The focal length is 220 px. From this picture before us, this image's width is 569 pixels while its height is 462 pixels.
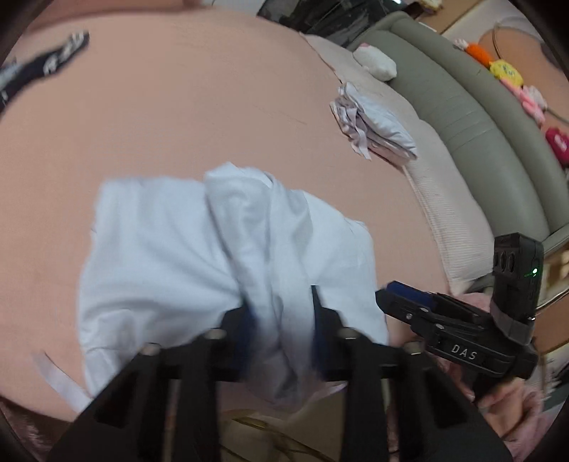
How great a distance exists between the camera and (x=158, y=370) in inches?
2.18

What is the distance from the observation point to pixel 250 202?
122mm

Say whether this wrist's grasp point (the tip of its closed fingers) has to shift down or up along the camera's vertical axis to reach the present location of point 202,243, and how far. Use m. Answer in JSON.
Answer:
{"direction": "up", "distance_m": 0.030}

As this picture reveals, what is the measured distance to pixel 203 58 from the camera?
0.278 m

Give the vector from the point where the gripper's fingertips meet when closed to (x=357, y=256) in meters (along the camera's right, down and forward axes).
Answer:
(0.057, -0.020, 0.021)

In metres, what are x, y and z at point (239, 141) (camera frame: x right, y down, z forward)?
(-0.045, -0.105, 0.224)

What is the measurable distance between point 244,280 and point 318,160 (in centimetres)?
22.5

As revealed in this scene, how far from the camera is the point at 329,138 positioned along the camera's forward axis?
32.9cm

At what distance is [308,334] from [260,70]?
45.2 centimetres

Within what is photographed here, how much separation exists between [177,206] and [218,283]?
0.056 m

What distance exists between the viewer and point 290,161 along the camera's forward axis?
250 mm

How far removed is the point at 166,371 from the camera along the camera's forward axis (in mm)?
59

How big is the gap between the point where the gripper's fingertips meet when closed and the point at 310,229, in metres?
0.045

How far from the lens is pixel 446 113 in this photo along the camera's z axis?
608mm

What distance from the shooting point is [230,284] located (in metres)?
0.111

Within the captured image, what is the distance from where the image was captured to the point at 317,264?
0.440ft

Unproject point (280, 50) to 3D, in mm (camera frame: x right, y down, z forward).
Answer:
(2, -553, 480)

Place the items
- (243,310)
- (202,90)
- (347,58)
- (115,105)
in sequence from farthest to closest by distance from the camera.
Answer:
(347,58) → (202,90) → (115,105) → (243,310)

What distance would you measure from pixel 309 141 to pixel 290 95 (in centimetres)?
12.8

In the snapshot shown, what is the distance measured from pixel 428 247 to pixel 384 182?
156mm

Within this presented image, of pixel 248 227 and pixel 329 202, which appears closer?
pixel 248 227

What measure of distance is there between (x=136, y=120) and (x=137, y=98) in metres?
0.047

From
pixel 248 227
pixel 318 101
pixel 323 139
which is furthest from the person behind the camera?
pixel 318 101

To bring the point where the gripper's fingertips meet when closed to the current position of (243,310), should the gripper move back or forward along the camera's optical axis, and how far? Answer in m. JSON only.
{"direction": "back", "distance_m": 0.036}

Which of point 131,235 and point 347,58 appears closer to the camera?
point 131,235

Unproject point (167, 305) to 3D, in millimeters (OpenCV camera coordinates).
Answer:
(-56, 35, 95)

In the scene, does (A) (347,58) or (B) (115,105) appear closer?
(B) (115,105)
